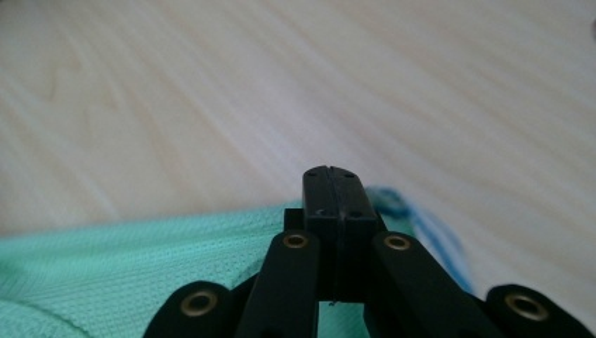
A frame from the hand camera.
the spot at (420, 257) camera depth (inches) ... 2.5
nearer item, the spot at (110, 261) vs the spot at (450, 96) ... spot at (110, 261)
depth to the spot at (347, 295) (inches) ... 3.0
